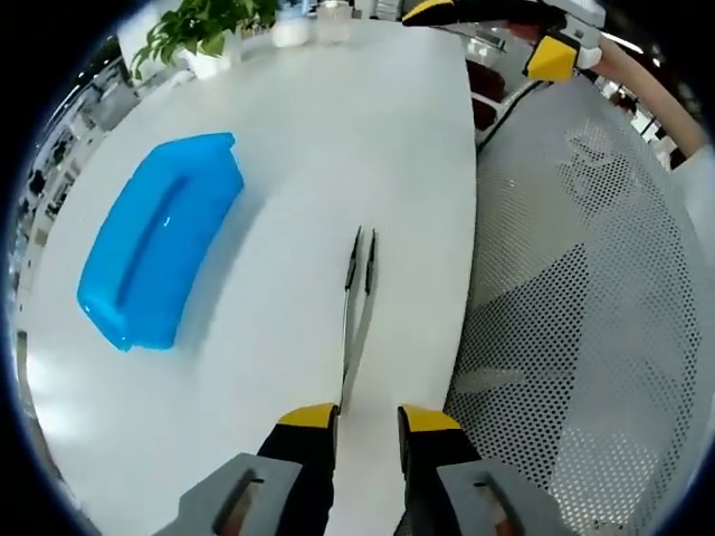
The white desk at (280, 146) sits 7.5 inches from the camera.
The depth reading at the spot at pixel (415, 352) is 5.7 inches.
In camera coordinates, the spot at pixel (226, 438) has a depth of 4.5 inches.
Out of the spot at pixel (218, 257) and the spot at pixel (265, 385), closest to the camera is the spot at pixel (265, 385).
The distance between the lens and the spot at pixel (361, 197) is 6.9 inches.
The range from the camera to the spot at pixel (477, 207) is 7.6 inches.
